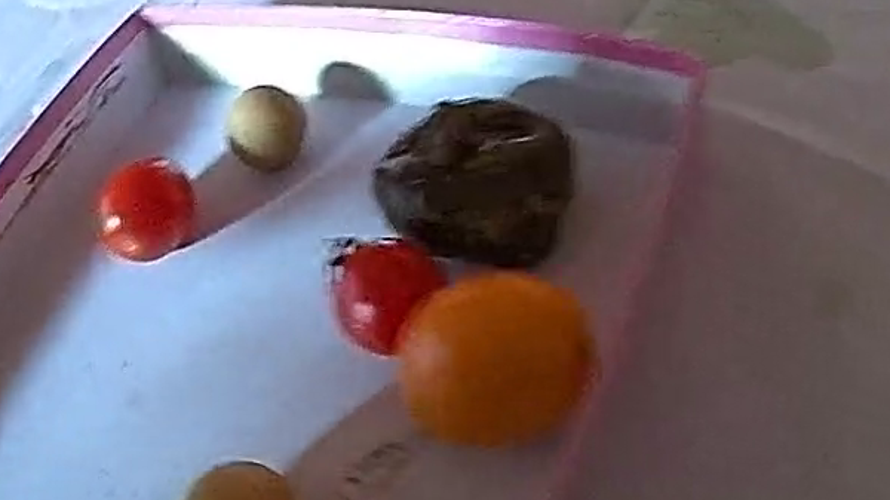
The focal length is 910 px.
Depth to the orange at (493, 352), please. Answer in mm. 176 millimetres
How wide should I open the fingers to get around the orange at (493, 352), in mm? 39 millimetres
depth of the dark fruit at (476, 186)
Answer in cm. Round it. 20 centimetres
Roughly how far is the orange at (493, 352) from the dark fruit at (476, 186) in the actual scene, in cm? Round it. 5 centimetres
